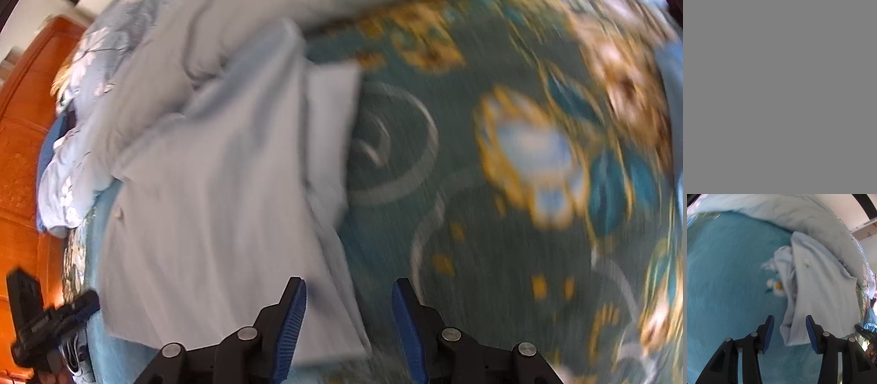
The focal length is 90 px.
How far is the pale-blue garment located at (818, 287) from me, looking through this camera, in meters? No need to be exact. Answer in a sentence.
Along the camera's viewing axis, the pale-blue garment located at (818, 287) is 0.19 m out.
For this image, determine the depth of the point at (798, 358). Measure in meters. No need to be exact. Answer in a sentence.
From the lens, the point at (798, 358) is about 0.15 m away.
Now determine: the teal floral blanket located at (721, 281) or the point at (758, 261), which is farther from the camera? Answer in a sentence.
Given the teal floral blanket located at (721, 281) and the point at (758, 261), the farther one from the lens is the point at (758, 261).
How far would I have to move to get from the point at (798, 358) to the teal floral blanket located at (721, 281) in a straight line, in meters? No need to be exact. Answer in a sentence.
The point at (798, 358) and the teal floral blanket located at (721, 281) sit about 0.21 m from each other.
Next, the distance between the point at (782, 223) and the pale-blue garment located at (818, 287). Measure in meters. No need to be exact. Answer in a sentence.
Measured in 3D, the distance from the point at (782, 223) to the pale-blue garment located at (818, 287) is 0.19 m.
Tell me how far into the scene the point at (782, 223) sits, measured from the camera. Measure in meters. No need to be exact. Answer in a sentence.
Along the camera's viewing axis, the point at (782, 223) is 0.19 m out.
